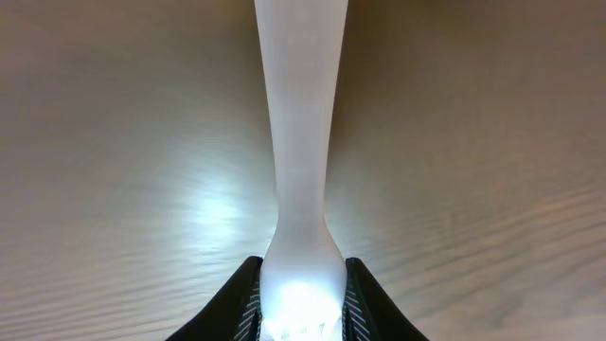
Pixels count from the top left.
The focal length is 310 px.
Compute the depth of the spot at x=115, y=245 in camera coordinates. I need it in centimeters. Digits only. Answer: 13.9
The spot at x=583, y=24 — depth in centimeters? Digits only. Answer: 10.3
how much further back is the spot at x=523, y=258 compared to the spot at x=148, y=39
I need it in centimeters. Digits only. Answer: 3.7
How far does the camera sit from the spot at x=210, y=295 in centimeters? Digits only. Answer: 15.1
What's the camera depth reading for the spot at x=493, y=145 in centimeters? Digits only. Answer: 12.0
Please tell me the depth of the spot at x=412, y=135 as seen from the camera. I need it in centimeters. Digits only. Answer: 11.9
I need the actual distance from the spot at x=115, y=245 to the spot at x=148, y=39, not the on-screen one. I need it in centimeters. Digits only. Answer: 9.2
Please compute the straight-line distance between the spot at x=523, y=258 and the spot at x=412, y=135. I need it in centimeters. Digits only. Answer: 8.5
